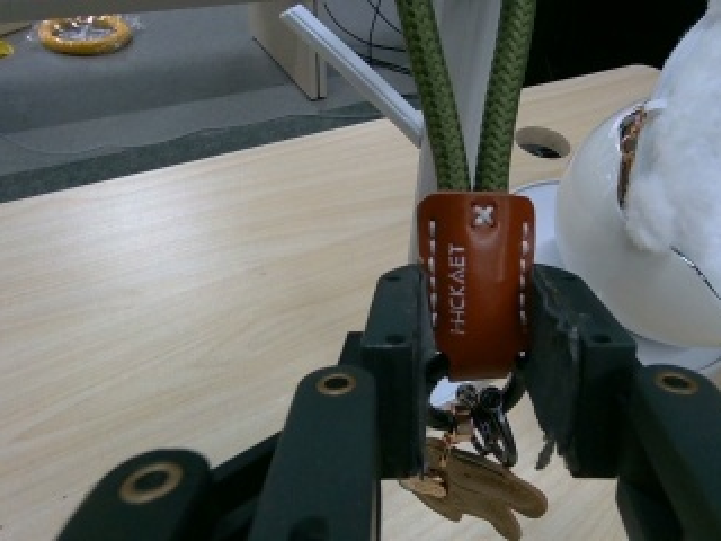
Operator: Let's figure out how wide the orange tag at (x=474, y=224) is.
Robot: 19 millimeters
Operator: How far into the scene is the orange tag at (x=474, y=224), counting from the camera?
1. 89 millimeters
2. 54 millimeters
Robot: 1
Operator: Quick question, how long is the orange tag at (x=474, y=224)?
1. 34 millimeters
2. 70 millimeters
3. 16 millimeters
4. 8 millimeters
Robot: 1
